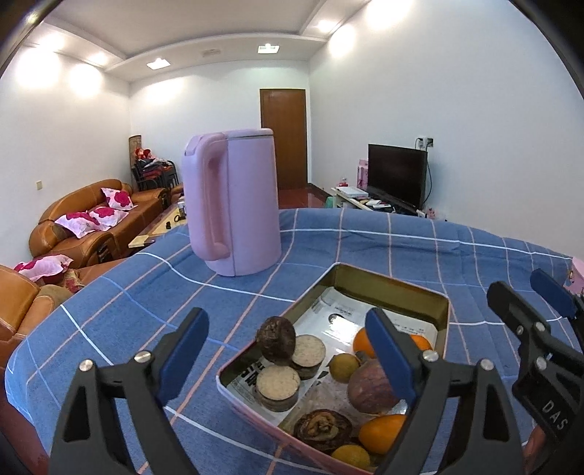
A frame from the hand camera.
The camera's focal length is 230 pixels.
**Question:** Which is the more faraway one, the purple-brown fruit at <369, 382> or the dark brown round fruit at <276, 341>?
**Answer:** The dark brown round fruit.

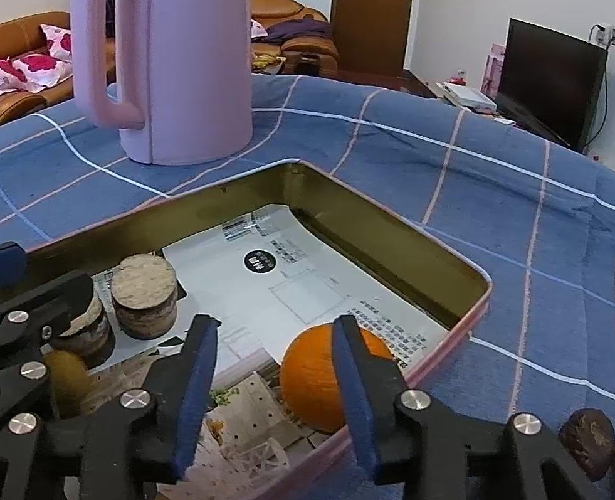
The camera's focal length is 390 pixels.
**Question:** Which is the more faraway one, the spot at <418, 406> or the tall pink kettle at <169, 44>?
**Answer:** The tall pink kettle at <169, 44>.

